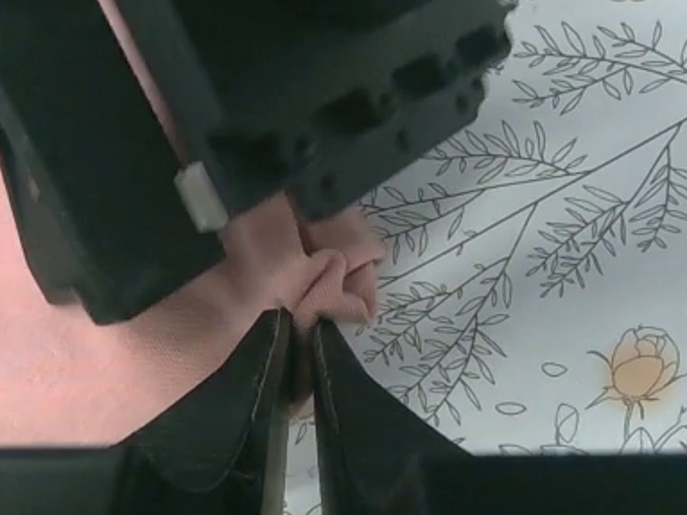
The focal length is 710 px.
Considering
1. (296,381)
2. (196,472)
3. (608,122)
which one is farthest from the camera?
(608,122)

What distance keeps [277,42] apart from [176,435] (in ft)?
0.17

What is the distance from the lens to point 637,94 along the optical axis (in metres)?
0.18

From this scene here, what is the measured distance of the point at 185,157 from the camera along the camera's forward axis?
0.327 feet

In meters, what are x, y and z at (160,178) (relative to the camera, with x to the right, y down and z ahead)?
(-0.026, -0.011, 0.099)

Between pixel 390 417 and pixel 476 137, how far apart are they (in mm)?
116

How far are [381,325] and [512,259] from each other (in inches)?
1.56

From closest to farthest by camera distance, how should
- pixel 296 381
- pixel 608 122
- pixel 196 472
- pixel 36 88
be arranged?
pixel 196 472 → pixel 36 88 → pixel 296 381 → pixel 608 122

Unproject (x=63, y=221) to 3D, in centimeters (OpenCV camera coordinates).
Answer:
(-3.7, -0.5, 9.2)

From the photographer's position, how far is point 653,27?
0.18 metres

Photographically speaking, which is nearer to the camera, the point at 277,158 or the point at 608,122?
the point at 277,158

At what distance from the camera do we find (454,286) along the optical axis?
193 millimetres

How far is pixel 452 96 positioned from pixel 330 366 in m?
0.05

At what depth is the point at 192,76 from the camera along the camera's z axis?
0.09 metres

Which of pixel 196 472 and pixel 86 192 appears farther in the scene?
pixel 86 192

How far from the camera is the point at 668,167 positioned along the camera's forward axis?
0.18 meters

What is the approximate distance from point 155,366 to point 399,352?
7.1cm

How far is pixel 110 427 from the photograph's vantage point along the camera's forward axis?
0.517 ft

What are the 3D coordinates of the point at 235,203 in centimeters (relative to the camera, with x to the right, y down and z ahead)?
(-1.4, -0.7, 9.1)

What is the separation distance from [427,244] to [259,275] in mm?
63

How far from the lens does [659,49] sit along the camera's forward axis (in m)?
0.18

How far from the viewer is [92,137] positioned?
0.307ft

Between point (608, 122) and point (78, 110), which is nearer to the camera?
point (78, 110)
